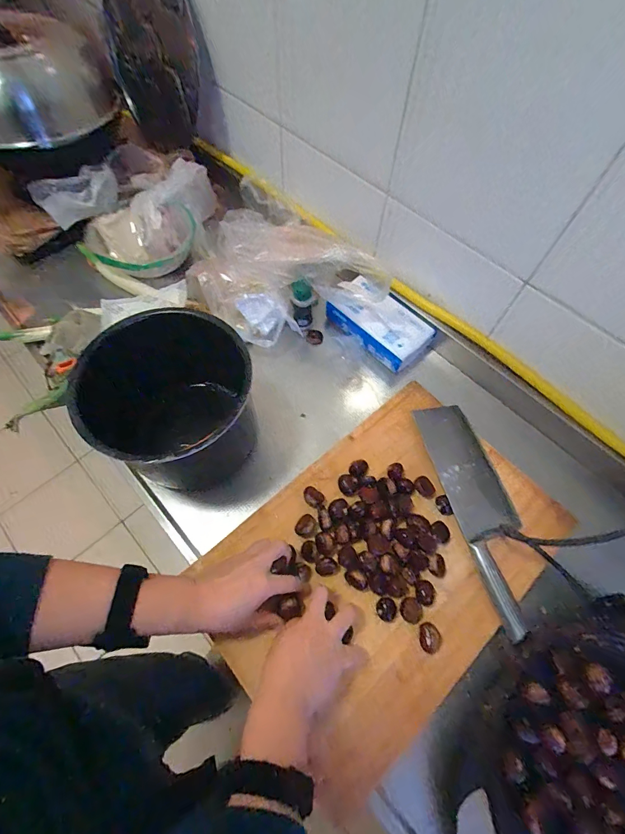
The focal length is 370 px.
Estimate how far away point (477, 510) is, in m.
0.509
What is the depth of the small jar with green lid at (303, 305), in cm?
63.9
